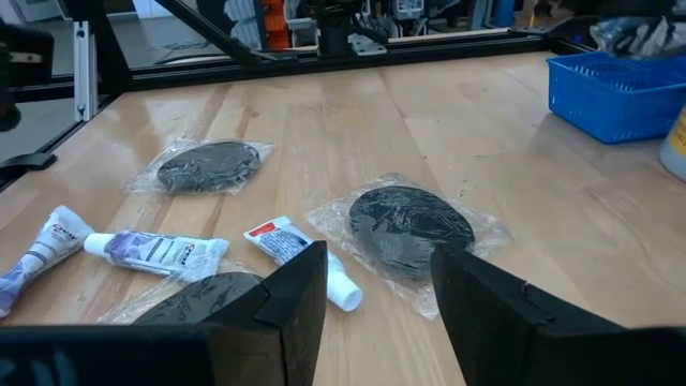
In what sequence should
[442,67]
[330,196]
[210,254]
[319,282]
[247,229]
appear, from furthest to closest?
[442,67]
[330,196]
[247,229]
[210,254]
[319,282]

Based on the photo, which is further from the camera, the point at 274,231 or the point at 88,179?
the point at 88,179

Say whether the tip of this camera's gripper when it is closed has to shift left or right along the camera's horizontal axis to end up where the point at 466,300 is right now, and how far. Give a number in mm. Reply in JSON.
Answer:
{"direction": "right", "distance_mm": 18}

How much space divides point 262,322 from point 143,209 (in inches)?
11.43

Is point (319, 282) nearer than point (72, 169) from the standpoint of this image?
Yes

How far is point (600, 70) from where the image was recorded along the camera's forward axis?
39.1 centimetres

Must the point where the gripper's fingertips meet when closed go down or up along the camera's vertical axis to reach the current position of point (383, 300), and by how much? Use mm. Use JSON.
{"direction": "down", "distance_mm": 45}

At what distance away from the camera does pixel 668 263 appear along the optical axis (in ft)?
0.74

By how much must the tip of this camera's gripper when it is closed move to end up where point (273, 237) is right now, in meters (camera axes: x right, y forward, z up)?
(-0.060, 0.135, -0.010)

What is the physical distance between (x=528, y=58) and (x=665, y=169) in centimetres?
32.2

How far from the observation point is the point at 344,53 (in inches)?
22.43

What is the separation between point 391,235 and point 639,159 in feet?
0.83

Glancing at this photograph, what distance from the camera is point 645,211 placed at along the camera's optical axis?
26.4 cm

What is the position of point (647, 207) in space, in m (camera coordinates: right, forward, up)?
(0.232, 0.266, -0.008)

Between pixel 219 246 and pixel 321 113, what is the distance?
0.24 m

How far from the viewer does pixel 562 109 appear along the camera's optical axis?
0.38 meters

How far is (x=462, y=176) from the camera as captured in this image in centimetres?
31.3

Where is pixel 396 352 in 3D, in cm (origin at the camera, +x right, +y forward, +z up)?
(2.8, 19.0, -8.4)

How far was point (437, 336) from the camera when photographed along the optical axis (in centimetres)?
19.6

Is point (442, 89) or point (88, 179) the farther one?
point (442, 89)

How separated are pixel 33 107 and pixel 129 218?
1.355 feet

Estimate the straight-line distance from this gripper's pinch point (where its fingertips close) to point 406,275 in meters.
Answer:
0.13

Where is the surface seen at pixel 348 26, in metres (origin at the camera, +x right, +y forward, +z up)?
(0.006, 0.553, 0.270)

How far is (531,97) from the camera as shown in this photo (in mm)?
438

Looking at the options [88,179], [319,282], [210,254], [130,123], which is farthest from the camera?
[130,123]

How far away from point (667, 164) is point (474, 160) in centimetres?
15.5

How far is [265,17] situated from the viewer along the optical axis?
212.9cm
